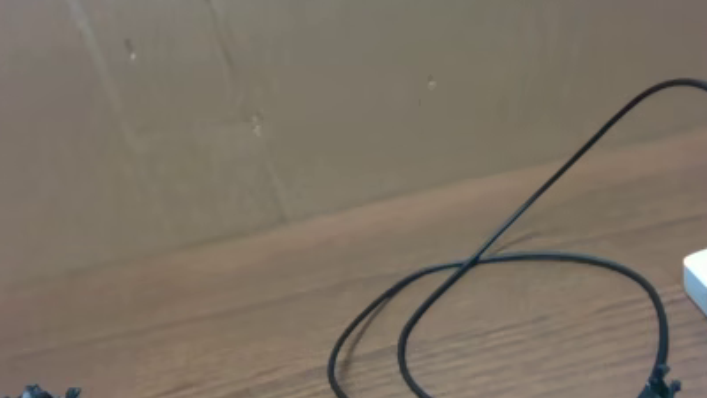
Q: I'd like the distance from the camera to the spot at pixel <430, 186>.
A) 63.0 cm B) 32.7 cm C) 17.0 cm
A: A) 63.0 cm
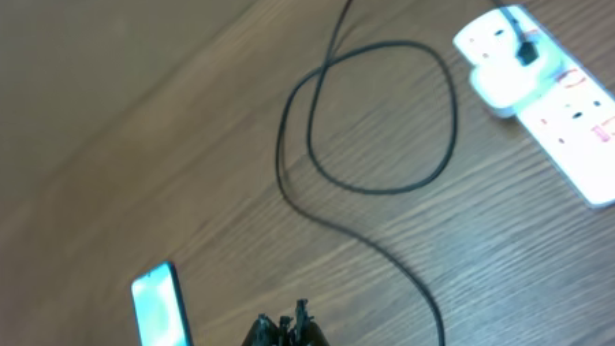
Q: I'd like the distance from the camera to the spot at pixel <599, 11>.
A) 24.9 cm B) 111.9 cm C) 41.1 cm D) 67.8 cm
A: C) 41.1 cm
